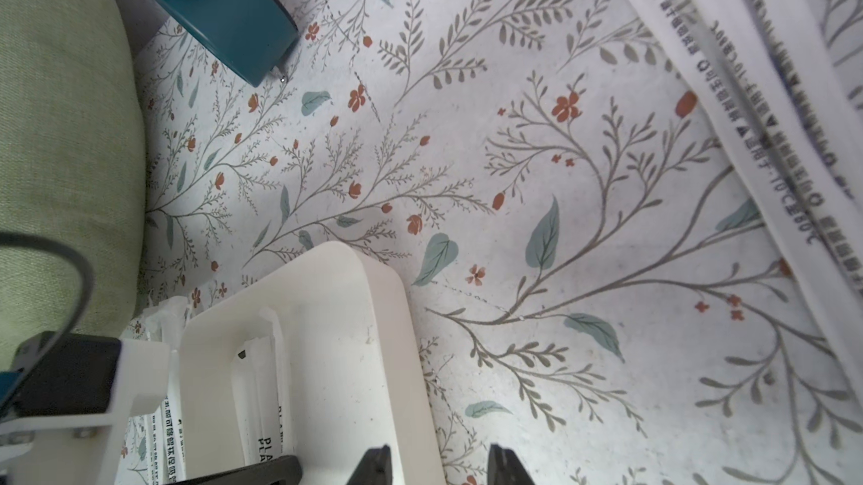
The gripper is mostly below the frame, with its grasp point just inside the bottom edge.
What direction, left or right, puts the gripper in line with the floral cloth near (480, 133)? right
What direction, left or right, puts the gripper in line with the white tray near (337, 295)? left
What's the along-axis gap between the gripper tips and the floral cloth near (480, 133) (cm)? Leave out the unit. 13.7
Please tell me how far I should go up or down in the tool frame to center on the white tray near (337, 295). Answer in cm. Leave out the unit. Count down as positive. 2.3
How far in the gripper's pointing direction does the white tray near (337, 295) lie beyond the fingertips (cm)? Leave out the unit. 13.4
